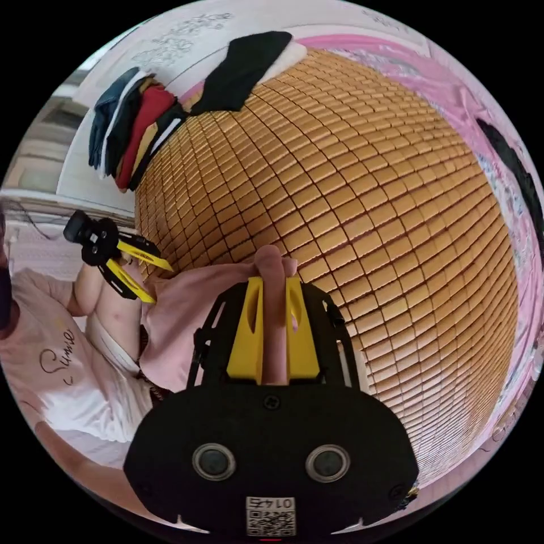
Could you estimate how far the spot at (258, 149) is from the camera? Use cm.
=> About 28.7 cm.
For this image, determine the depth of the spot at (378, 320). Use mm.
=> About 231 mm.
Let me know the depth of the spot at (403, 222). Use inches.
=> About 8.1 in.
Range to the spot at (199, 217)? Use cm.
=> About 33.5 cm.
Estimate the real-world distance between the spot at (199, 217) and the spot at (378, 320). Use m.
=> About 0.429 m.
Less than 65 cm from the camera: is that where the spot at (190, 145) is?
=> Yep.
